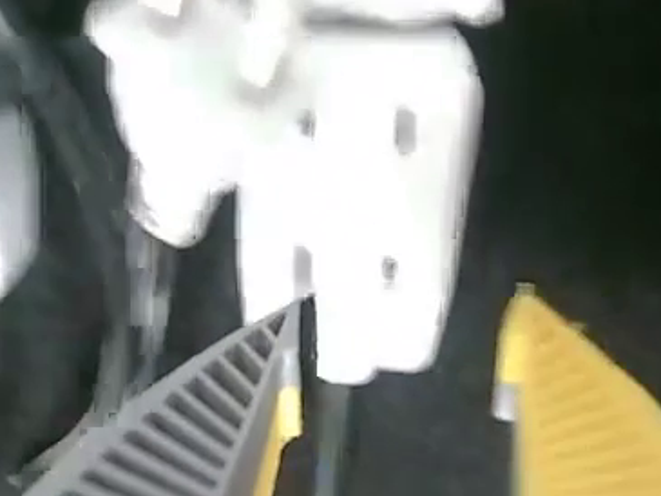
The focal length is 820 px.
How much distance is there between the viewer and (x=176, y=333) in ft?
0.478

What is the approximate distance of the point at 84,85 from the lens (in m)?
0.125

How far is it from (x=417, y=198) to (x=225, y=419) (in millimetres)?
38

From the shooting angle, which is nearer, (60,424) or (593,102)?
(593,102)

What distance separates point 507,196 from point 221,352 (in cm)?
5.1

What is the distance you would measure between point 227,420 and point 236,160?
0.034 m

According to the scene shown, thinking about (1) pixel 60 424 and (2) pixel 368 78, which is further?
(1) pixel 60 424

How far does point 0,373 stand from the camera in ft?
0.496

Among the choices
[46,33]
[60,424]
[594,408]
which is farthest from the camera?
[60,424]

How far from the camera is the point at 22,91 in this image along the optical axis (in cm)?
12.3

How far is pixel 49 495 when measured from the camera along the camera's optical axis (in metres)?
0.090

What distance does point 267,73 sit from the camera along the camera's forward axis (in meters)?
0.103

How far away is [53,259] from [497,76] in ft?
0.257

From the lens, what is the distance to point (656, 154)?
126 mm

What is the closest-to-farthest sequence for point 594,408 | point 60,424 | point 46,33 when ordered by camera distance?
point 594,408 → point 46,33 → point 60,424

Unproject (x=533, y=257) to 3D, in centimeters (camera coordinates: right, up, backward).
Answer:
(3.4, -0.2, -13.6)

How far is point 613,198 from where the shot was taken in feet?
0.426

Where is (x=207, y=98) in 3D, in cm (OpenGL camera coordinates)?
(-1.6, 1.9, -10.4)

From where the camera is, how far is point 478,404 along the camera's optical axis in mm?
150

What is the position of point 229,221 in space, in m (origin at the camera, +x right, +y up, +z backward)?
(-0.017, 0.004, -0.135)

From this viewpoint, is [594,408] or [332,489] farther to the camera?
[332,489]

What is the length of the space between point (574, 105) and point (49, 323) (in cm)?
9.5
